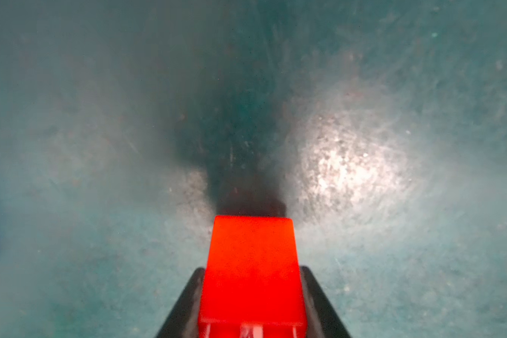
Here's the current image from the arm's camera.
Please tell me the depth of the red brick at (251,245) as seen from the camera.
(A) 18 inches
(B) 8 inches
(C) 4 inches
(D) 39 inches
C

